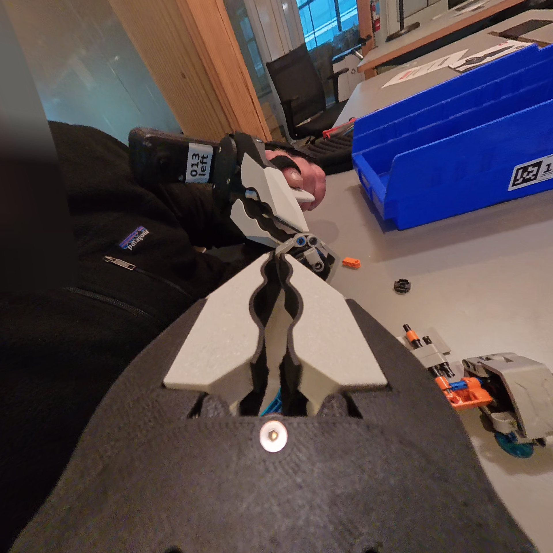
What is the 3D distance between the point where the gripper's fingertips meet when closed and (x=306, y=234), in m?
0.023

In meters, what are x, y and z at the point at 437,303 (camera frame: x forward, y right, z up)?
(0.219, 0.152, -0.025)

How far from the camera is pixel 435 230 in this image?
0.286 metres

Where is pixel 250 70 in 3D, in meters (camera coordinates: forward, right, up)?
(3.621, -0.402, 3.216)

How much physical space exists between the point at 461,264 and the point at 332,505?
27.3 cm

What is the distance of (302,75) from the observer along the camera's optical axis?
2.102 meters

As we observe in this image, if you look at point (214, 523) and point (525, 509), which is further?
point (525, 509)

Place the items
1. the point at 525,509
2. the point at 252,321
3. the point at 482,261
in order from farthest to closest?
the point at 482,261 → the point at 525,509 → the point at 252,321

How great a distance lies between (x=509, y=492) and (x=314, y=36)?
22.831 feet

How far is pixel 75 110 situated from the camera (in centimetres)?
221.7

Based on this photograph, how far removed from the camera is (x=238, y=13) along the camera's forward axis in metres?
3.338

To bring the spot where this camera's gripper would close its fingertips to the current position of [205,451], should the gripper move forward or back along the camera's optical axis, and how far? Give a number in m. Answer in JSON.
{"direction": "back", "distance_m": 0.105}

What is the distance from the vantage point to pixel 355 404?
5.9 cm

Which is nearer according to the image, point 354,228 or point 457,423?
point 457,423

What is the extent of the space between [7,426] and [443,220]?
467 millimetres

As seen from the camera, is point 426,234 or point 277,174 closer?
point 277,174

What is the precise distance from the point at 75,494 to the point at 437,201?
13.76 inches

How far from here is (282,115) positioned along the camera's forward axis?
3580 millimetres

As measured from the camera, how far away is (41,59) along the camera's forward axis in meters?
2.009

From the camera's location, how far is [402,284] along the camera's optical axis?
24.4cm

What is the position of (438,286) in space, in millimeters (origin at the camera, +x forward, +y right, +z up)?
(231, 161, -10)

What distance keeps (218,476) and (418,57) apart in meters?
1.896

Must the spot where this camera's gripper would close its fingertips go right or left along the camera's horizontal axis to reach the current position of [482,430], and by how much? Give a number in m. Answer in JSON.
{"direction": "right", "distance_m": 0.131}

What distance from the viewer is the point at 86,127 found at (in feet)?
0.979

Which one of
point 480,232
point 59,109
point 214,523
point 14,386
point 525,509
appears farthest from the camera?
point 59,109

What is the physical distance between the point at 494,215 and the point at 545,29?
108.5 centimetres

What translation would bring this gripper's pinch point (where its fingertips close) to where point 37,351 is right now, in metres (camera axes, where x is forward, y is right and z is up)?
(0.037, -0.195, -0.076)
